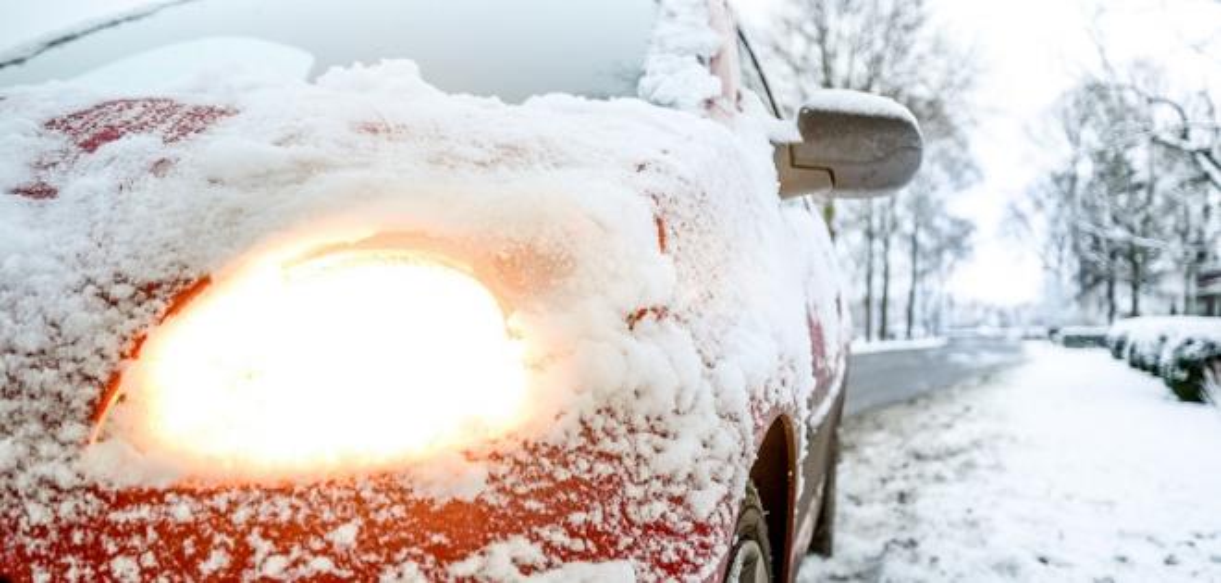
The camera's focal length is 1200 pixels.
The physical width of the side mirror seen at (850, 147) comes out to 24 cm.
Of the pair the side mirror seen at (850, 147) and the headlight lens seen at (326, 369), the one farther out is the side mirror.
